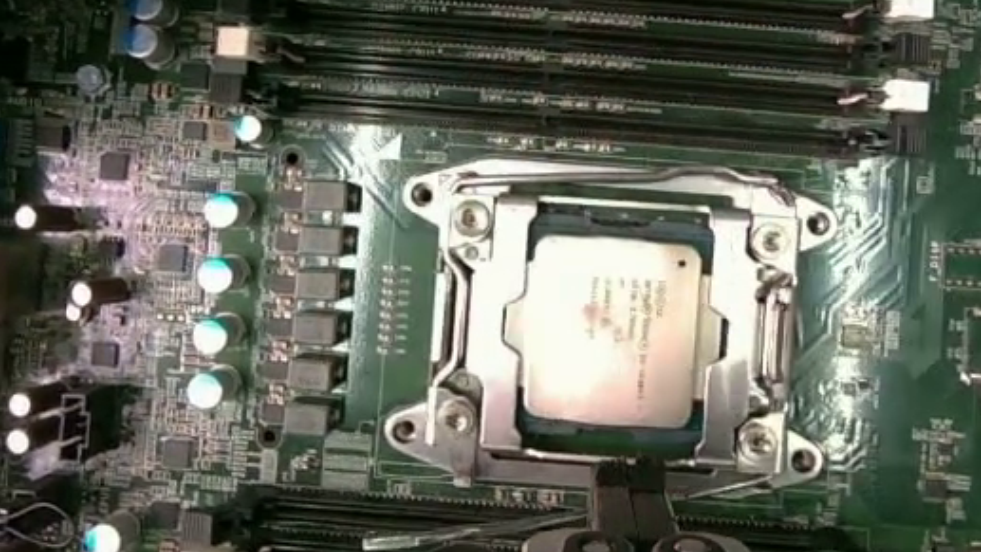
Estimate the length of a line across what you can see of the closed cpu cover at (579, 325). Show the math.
Real size ≈ 8.2 cm
Opposite edges: (436, 319), (792, 335)
Size in pixels = √((792 - 436)² + (335 - 319)²) = 356 px
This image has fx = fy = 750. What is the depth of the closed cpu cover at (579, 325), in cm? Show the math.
Distance = focal length · real size / size in pixels = 750 · 8.2 / 356 = 17.3 cm
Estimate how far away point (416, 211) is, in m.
0.18
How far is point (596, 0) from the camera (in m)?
0.18
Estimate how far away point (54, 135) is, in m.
0.18
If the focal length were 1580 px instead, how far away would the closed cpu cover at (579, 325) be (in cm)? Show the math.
Distance = focal length · real size / size in pixels = 1580 · 8.2 / 356 = 36.4 cm
